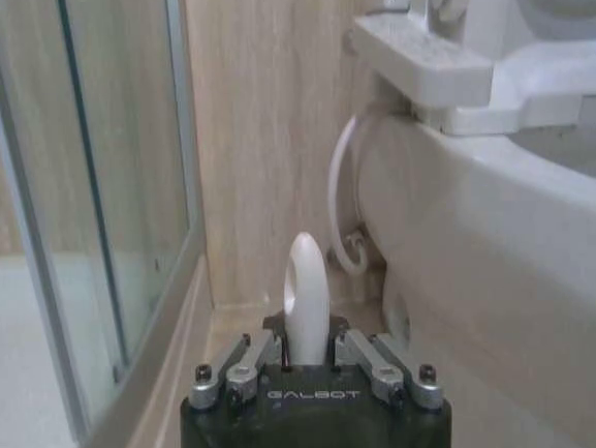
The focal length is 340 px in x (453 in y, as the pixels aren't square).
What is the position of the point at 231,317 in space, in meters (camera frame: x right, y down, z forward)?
(-0.144, 0.150, 0.720)

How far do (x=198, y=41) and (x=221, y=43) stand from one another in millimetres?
43

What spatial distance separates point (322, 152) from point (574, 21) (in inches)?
16.62

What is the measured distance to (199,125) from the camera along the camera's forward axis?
0.67m

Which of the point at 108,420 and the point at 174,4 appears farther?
the point at 174,4

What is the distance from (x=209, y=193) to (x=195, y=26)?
0.25 meters

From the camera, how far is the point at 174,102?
1.954 ft

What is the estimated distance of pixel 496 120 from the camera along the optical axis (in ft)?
1.20

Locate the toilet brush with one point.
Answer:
[304, 285]

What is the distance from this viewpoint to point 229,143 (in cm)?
68.5

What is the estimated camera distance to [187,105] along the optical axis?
599mm

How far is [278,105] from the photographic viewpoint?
26.90 inches

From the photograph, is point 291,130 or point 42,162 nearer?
point 42,162

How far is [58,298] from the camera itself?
0.29 meters

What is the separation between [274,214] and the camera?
73.8 centimetres

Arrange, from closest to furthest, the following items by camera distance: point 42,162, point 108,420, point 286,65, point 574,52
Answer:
point 42,162, point 108,420, point 574,52, point 286,65

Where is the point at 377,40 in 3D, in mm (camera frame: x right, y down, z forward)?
(90, -157, 381)

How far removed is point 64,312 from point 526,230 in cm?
41.0
